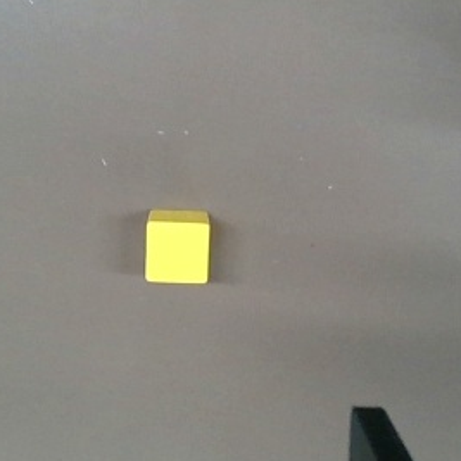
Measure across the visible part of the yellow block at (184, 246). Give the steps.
Real size ≈ 4.8 cm
Opposite edges: (148, 245), (208, 248)
Apparent size = sqrt((208 - 148)^2 + (248 - 245)^2) = 60 px
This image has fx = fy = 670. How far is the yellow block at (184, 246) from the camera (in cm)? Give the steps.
Depth = focal length * real size / apparent size = 670 * 4.8 / 60 = 53.6 cm
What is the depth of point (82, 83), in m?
0.56
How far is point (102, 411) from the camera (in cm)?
60.6
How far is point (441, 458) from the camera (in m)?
0.61
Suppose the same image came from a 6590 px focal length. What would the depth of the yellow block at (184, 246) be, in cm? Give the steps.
Depth = focal length * real size / apparent size = 6590 * 4.8 / 60 = 527.2 cm
